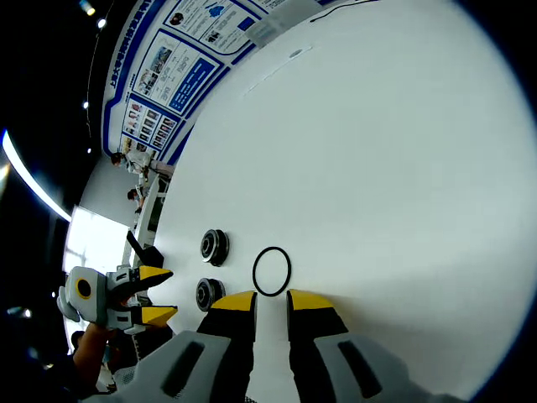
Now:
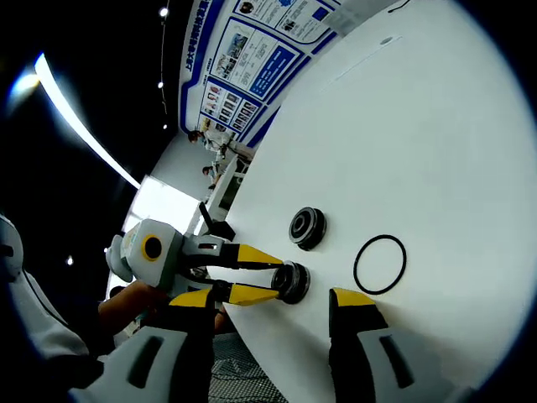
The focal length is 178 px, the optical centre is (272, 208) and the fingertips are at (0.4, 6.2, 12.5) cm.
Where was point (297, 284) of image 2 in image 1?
[213, 297]
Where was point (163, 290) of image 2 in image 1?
[103, 325]
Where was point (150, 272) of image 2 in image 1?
[89, 309]
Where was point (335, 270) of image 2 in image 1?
[240, 281]
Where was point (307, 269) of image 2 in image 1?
[221, 283]
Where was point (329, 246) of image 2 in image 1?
[233, 260]
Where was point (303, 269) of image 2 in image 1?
[217, 283]
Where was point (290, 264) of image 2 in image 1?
[205, 280]
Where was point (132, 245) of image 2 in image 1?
[70, 289]
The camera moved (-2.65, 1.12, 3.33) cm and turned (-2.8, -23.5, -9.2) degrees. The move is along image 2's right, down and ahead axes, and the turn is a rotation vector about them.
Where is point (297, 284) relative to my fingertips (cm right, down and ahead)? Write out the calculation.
Same point in image 1: (213, 297)
Lens distortion: too large to triangulate
Depth by eye ≈ 15.0 cm
Right of the camera ≈ 2.3 cm
Down from the camera ≈ 6.9 cm
Offset = (right, down, depth) - fingertips = (2.3, 6.9, 15.0) - (0.4, 6.2, 12.5) = (1.9, 0.7, 2.5) cm
Between the fingers? no
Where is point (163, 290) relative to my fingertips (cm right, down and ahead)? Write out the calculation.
Same point in image 1: (103, 325)
Lens distortion: too large to triangulate
Depth by eye ≈ 15.8 cm
Right of the camera ≈ -12.4 cm
Down from the camera ≈ 9.4 cm
Offset = (right, down, depth) - fingertips = (-12.4, 9.4, 15.8) - (0.4, 6.2, 12.5) = (-12.8, 3.2, 3.3) cm
Between the fingers? no
